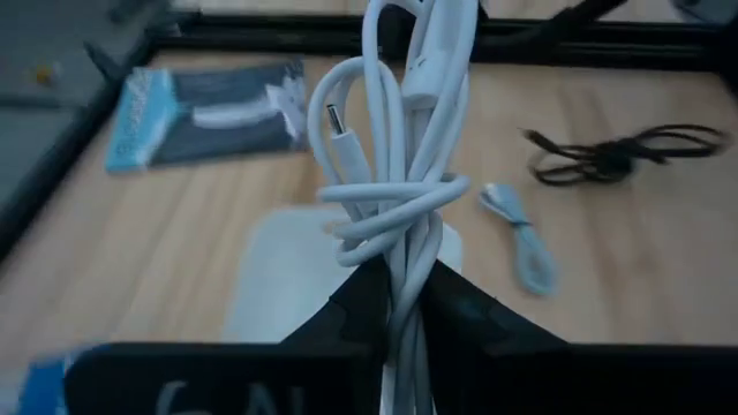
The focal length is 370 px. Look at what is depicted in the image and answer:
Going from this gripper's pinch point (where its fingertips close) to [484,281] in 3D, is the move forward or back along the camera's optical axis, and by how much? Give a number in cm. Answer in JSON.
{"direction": "forward", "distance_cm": 19.5}

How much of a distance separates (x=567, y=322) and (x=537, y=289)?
0.03 meters

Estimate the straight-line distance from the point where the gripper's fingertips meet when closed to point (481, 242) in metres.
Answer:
0.23

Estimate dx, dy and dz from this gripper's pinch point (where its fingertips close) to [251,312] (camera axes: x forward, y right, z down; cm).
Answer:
(18.3, -10.4, 6.1)

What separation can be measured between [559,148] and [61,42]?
2.46 meters

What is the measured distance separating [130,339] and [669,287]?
0.43m

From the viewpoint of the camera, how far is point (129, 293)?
1.007ft

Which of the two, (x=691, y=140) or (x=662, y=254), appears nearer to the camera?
(x=662, y=254)

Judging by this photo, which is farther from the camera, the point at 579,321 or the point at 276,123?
the point at 276,123

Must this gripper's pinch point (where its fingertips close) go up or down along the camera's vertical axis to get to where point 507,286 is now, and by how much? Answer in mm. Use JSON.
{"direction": "down", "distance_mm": 42}

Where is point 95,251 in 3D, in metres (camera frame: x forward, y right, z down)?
(0.330, -0.247, 0.037)

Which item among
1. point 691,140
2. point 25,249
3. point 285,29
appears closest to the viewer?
point 25,249

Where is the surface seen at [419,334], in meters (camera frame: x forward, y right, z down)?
(0.090, 0.011, 0.030)

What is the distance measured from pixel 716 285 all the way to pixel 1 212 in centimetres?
62.0

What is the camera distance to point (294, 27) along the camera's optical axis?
1.627 ft

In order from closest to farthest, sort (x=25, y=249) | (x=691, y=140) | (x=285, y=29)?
(x=25, y=249) < (x=691, y=140) < (x=285, y=29)

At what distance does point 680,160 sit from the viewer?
0.37 metres

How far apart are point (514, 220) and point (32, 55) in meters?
2.45

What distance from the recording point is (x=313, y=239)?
1.064ft

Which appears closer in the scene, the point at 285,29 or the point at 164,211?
the point at 164,211

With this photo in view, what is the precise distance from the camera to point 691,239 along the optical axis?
32.0cm

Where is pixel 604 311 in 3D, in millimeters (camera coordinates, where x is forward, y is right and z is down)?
(287, 181, 78)

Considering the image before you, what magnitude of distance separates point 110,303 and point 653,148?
52.7cm

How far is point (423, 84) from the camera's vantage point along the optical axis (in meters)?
0.09

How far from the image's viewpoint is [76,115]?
16.13 inches

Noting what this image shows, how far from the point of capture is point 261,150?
0.39 m

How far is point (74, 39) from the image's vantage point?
188.8 centimetres
